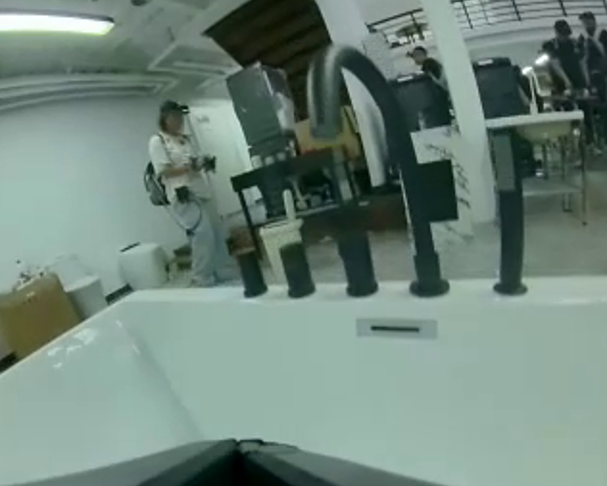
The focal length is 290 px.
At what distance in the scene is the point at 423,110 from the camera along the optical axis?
2639 mm

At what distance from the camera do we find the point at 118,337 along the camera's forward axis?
65.2 centimetres

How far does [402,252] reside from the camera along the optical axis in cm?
223.9

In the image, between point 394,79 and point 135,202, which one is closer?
point 394,79

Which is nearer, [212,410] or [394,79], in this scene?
[212,410]

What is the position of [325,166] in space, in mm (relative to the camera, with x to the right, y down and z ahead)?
(184, -614, 2384)

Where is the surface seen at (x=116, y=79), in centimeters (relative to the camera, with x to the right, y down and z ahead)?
(-210.6, -208.4, 289.1)

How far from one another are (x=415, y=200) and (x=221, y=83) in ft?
19.01

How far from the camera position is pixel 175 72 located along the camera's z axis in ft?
11.69

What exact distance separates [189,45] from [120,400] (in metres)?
3.95

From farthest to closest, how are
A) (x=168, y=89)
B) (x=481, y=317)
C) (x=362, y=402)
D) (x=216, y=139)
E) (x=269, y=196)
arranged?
(x=216, y=139)
(x=168, y=89)
(x=269, y=196)
(x=362, y=402)
(x=481, y=317)

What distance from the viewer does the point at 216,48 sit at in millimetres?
3631

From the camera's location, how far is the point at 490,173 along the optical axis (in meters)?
2.29

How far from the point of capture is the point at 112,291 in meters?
2.94

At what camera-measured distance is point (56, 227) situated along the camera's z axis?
2.46 metres

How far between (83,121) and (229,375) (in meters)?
3.84

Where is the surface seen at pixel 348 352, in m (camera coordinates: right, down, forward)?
(0.074, 0.166, 0.435)

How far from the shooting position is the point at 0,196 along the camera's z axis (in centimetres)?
195.3

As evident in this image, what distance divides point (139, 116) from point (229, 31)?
167.3cm

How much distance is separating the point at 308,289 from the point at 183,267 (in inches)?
129.82

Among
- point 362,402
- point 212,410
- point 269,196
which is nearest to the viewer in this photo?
point 362,402

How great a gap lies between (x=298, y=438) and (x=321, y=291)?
346 millimetres

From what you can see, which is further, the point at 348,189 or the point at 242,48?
the point at 242,48
